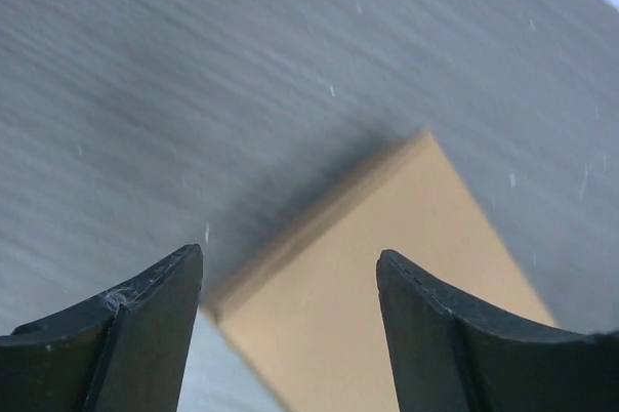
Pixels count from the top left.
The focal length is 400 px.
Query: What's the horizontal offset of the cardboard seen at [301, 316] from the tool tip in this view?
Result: Roughly 0.8 cm to the right for the cardboard.
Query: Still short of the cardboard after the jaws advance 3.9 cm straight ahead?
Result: no
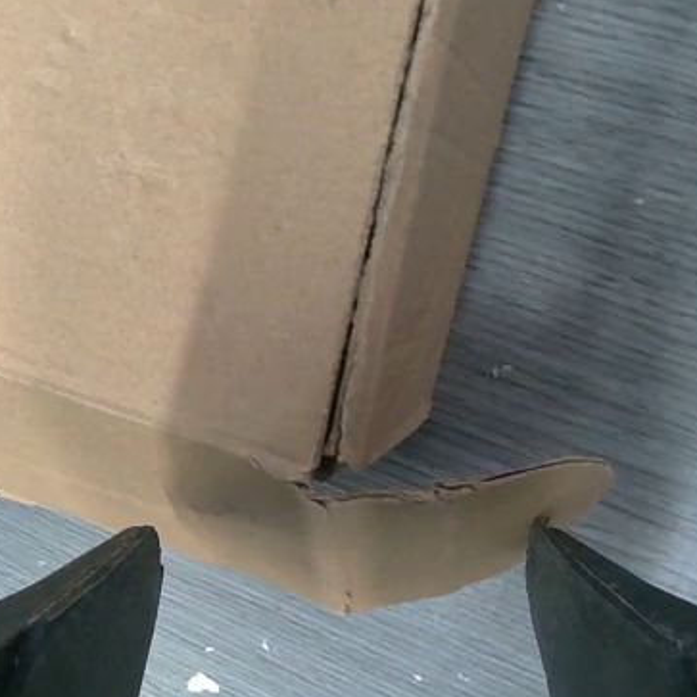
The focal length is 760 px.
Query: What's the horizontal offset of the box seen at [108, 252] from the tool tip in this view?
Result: Roughly 3.8 cm to the left for the box.
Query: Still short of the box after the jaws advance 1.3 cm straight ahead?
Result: yes
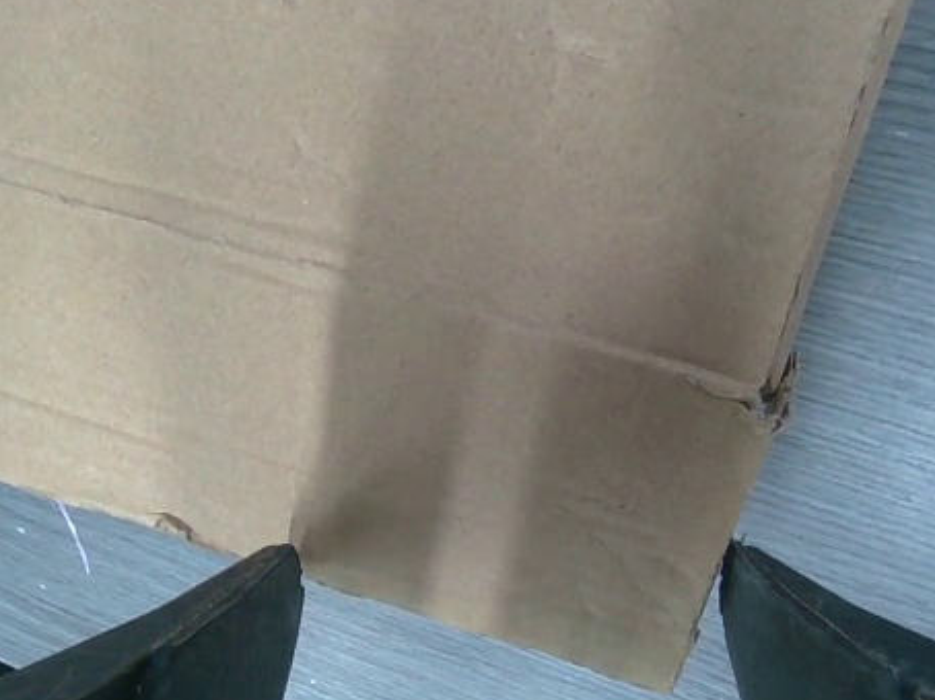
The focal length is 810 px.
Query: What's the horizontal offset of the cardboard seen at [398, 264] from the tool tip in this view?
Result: Roughly 1.6 cm to the left for the cardboard.
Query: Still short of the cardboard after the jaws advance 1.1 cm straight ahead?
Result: yes
